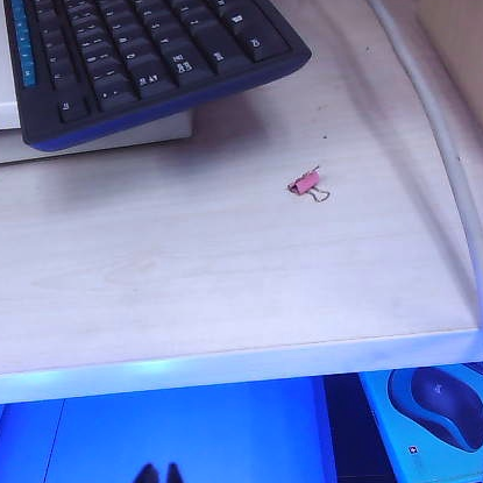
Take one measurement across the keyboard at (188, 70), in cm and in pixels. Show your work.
True span ≈ 14.8 cm
Edge pixels: (13, 70), (295, 70)
Span in the image = 295 - 13 = 282 px
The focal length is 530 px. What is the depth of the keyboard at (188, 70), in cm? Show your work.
Distance from the camera = focal length * true span / span in the image = 530 * 14.8 / 282 = 27.8 cm
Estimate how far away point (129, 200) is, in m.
0.313
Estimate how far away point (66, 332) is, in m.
0.252
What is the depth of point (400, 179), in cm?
28.6
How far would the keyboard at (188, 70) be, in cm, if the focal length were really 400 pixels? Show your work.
Distance from the camera = focal length * true span / span in the image = 400 * 14.8 / 282 = 21.0 cm
